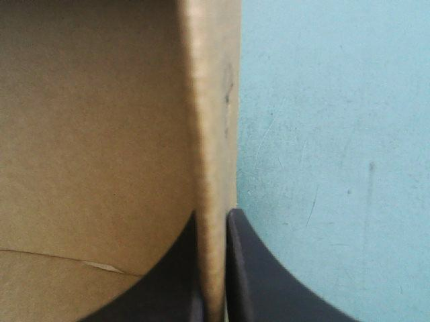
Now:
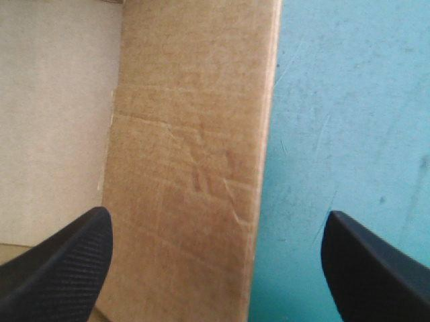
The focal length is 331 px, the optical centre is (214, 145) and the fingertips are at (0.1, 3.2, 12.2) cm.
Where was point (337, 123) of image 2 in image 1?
[312, 145]
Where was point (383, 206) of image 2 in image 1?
[350, 197]
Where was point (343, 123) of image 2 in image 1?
[316, 145]
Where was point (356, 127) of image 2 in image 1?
[324, 147]
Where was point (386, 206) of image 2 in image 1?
[352, 196]
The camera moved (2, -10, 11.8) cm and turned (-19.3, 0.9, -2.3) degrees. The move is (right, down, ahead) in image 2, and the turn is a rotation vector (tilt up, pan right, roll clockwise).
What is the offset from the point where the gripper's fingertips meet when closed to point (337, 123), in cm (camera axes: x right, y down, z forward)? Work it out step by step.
Same point in image 1: (312, 145)
Lens distortion: small
With the camera's turn undone = (312, 145) rotated by (19.3, -0.9, 2.3) degrees = (314, 34)
Parallax in y = 34 - 123 = -89 px
Pixels from centre = 34 - 145 = -111 px
Depth = (focal length * move down - pixels from centre * move ahead) / parallax = (331 * (-10) - (-111) * 11.8) / (-89) = (-3310 - (-1309.8)) / (-89) = -2000.2 / (-89) = 22.5 cm
Right of the camera = (x - centre x) * depth / focal length = (337 - 214) * 22.5 / 331 = 8.4 cm
Down from the camera = (y - centre y) * depth / focal length = (123 - 145) * 22.5 / 331 = -1.5 cm
From the fingertips = (right, down, depth) - fingertips = (8.4, -1.5, 22.5) - (0.1, 3.2, 12.2) = (8.3, -4.7, 10.3) cm
Between the fingers? no
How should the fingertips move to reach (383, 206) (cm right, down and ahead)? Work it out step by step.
Same point in image 1: (350, 197)
Lens distortion: small
With the camera's turn undone = (350, 197) rotated by (19.3, -0.9, 2.3) degrees = (344, 90)
Parallax in y = 90 - 206 = -116 px
Pixels from centre = 90 - 145 = -55 px
Depth = (focal length * move down - pixels from centre * move ahead) / parallax = (331 * (-10) - (-55) * 11.8) / (-116) = (-3310 - (-649)) / (-116) = -2661 / (-116) = 22.9 cm
Right of the camera = (x - centre x) * depth / focal length = (383 - 214) * 22.9 / 331 = 11.7 cm
Down from the camera = (y - centre y) * depth / focal length = (206 - 145) * 22.9 / 331 = 4.2 cm
From the fingertips = (right, down, depth) - fingertips = (11.7, 4.2, 22.9) - (0.1, 3.2, 12.2) = (11.6, 1.0, 10.7) cm
Between the fingers? no
